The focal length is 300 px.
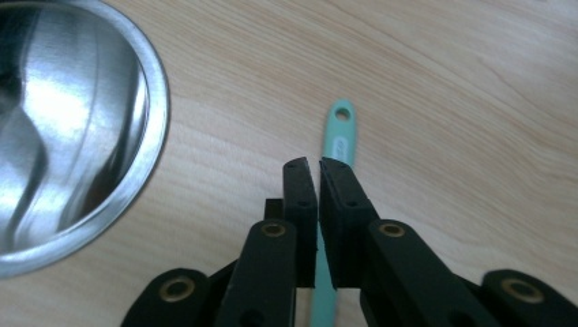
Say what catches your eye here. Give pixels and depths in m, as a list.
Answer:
- teal handle (341, 132): 0.146 m

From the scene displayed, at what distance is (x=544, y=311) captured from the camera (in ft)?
0.162

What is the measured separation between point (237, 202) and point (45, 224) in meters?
0.086

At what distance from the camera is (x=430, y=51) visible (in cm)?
16.4

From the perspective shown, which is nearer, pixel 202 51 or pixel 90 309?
pixel 90 309

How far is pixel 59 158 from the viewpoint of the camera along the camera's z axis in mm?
139

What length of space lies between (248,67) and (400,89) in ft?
0.267

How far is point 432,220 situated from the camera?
0.141 meters

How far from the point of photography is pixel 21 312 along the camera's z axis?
4.89 inches

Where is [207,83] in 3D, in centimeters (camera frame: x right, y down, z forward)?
(-4.2, -4.1, 15.3)

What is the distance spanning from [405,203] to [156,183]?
0.392ft

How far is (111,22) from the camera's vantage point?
155 millimetres

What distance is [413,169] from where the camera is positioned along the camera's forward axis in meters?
0.147

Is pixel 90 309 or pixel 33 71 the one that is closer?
pixel 90 309

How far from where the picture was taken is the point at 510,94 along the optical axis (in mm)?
160

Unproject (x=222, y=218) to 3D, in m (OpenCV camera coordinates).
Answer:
(-0.030, 0.026, 0.137)

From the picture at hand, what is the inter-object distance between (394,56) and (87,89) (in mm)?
161
